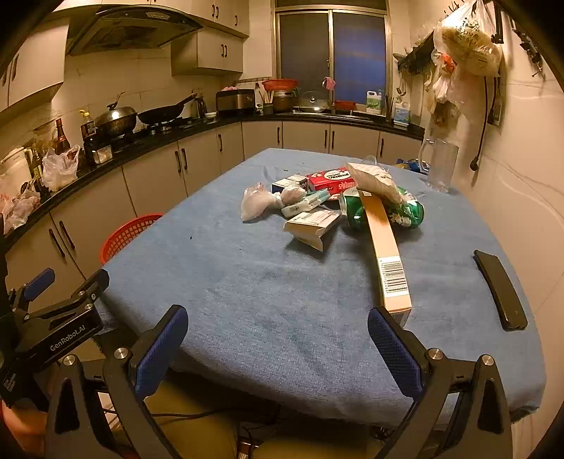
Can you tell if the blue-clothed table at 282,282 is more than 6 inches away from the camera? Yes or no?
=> yes
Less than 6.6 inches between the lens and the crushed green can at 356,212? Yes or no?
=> no
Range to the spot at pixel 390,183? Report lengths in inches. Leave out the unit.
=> 8.6
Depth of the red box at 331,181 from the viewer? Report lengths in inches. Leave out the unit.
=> 15.5
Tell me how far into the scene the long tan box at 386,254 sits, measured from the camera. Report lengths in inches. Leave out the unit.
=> 7.3
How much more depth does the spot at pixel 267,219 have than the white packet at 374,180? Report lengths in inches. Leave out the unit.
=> 4.8
